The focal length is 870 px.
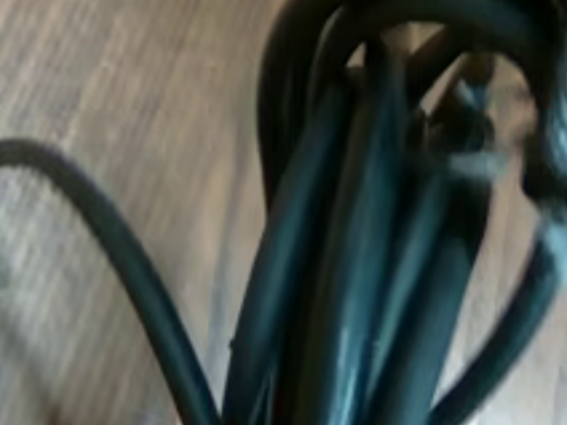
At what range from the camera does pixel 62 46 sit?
188 millimetres

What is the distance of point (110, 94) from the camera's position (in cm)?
19.1

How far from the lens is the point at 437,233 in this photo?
8.4cm

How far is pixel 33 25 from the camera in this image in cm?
18.6

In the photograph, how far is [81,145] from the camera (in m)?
0.185

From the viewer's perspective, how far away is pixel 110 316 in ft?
0.593

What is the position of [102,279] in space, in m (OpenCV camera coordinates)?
(-0.037, 0.014, 0.181)

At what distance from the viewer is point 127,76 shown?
0.193 meters

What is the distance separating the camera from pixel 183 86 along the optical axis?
0.198 metres

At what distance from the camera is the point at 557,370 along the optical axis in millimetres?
231
